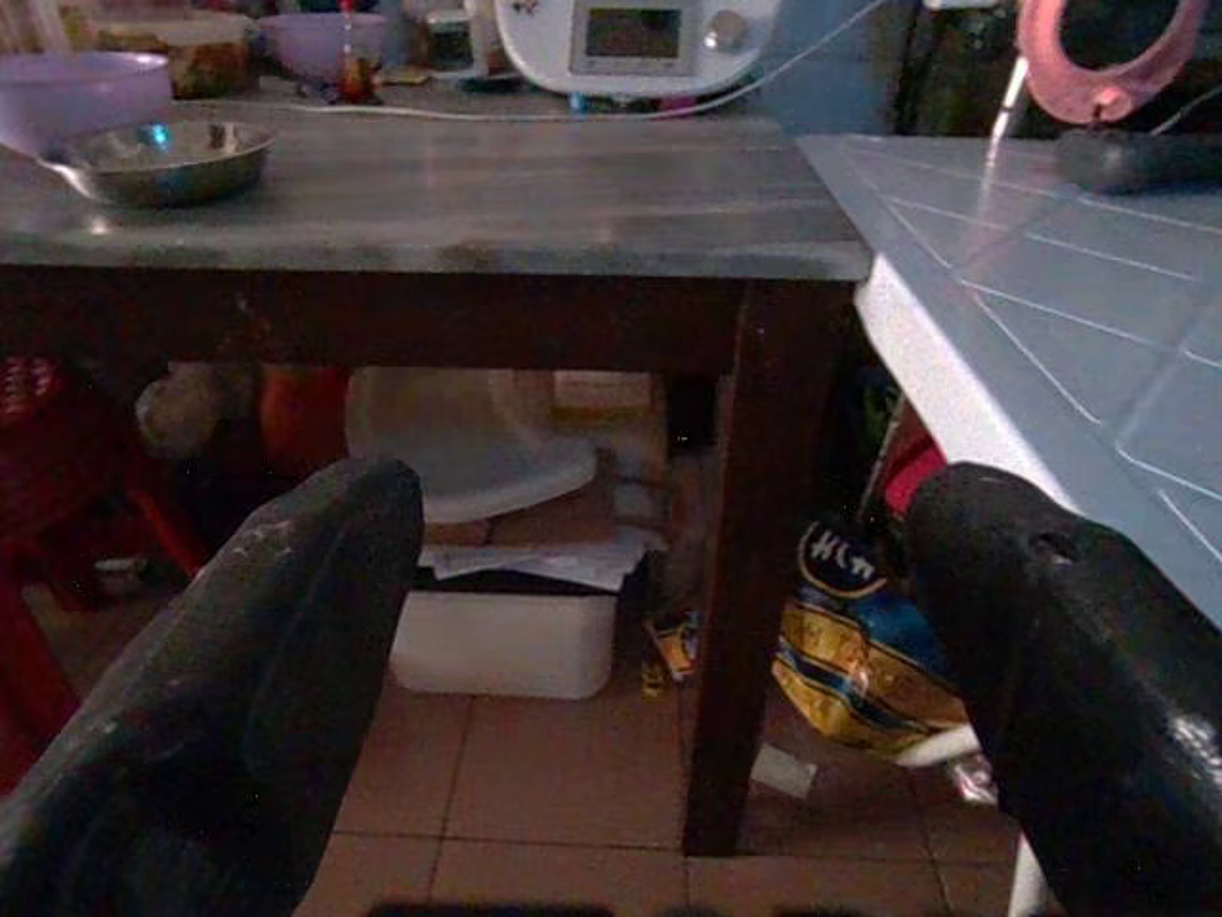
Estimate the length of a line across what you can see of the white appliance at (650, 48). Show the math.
True size ≈ 24.5 cm
Endpoints: (506, 48), (764, 48)
Apparent size = 764 - 506 = 258 px
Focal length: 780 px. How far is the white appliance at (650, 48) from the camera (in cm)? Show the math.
Depth = focal length × true size / apparent size = 780 × 24.5 / 258 = 74.1 cm
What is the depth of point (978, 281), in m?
0.40
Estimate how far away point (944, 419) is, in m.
0.33
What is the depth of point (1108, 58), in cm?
62.7
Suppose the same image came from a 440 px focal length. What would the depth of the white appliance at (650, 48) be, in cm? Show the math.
Depth = focal length × true size / apparent size = 440 × 24.5 / 258 = 41.8 cm
